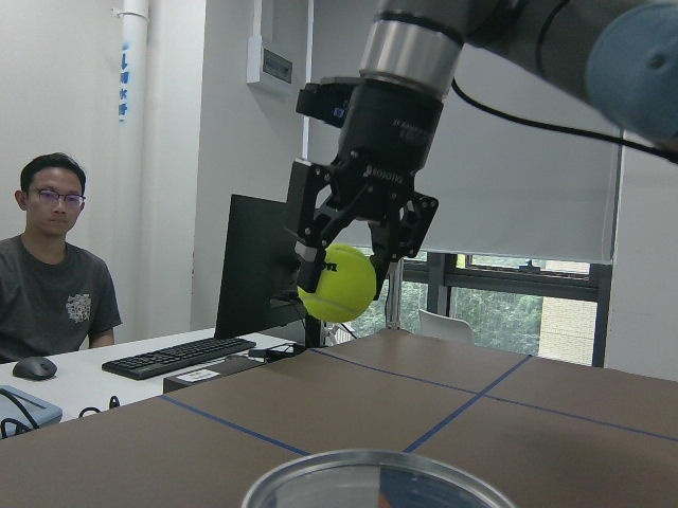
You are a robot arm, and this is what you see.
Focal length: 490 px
Operator: what is the distance from camera to pixel (105, 26) minus the distance to pixel (22, 401)
Robot: ~1.63 m
Operator: Please tell me the depth of pixel (45, 214) as seen from the camera.
Robot: ~1.51 m
Operator: Camera distance of pixel (66, 60)?
Robot: ~2.40 m
Operator: Does the camera see pixel (617, 303) from a shorter distance than pixel (256, 311)? Yes or no?
Robot: no
Operator: Compute the depth of pixel (3, 72) in camera coordinates.
Robot: ~2.19 m
